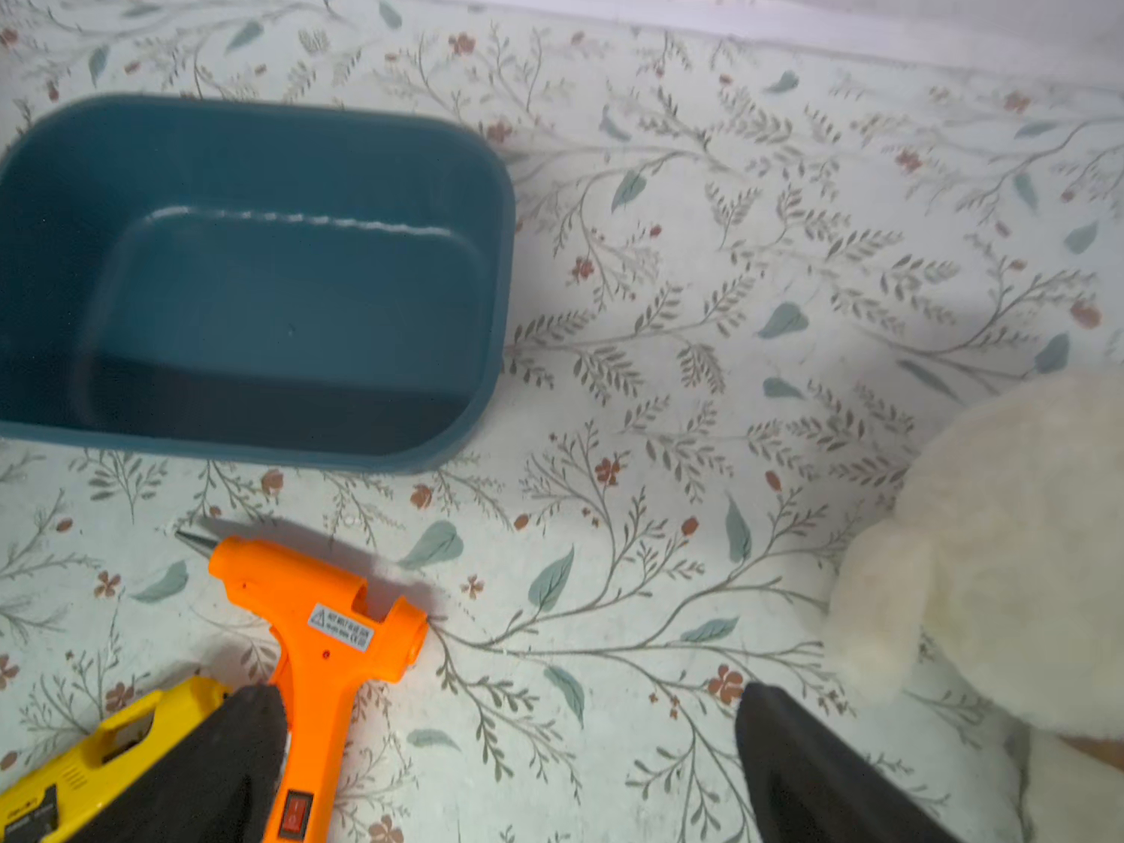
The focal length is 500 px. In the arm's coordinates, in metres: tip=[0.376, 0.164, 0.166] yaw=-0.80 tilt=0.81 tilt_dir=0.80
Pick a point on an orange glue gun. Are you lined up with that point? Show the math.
Orange glue gun: at (342, 648)
Where the gripper would land if lowered vertically: (518, 664)
Offset right in the image: about -0.075 m
Offset up in the image: about 0.006 m
Image right, in the arm's axes = (cos(yaw), sin(yaw)) = (cos(-0.80), sin(-0.80)) = (0.697, -0.717)
Image up, in the arm's axes = (-sin(yaw), cos(yaw)) = (0.717, 0.697)
Move = offset right * image right + offset up * image up = -0.075 * (0.697, -0.717) + 0.006 * (0.717, 0.697) = (-0.048, 0.058) m
Target = tip + move = (0.376, 0.164) + (-0.048, 0.058) = (0.328, 0.222) m
Distance to move = sqrt((-0.048)^2 + 0.058^2) = 0.075 m
Lined up (within 0.02 m)? 0.075 >= 0.02, so no
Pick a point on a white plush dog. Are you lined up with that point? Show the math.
White plush dog: at (1053, 548)
Where the gripper would land if lowered vertically: (518, 664)
Offset right in the image: about 0.179 m
Offset up in the image: about 0.041 m
Image right, in the arm's axes = (cos(yaw), sin(yaw)) = (cos(-0.80), sin(-0.80)) = (0.697, -0.717)
Image up, in the arm's axes = (-sin(yaw), cos(yaw)) = (0.717, 0.697)
Move = offset right * image right + offset up * image up = 0.179 * (0.697, -0.717) + 0.041 * (0.717, 0.697) = (0.154, -0.100) m
Target = tip + move = (0.376, 0.164) + (0.154, -0.100) = (0.530, 0.064) m
Distance to move = sqrt(0.154^2 + (-0.100)^2) = 0.184 m
Lined up (within 0.02 m)? 0.184 >= 0.02, so no
